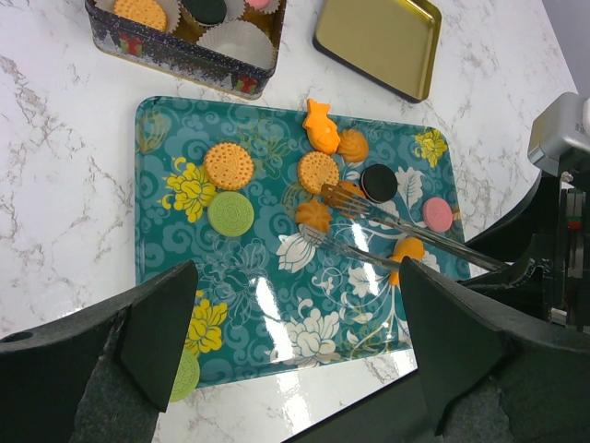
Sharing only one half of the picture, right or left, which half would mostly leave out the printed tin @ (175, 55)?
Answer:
right
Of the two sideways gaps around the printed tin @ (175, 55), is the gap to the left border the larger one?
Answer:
no
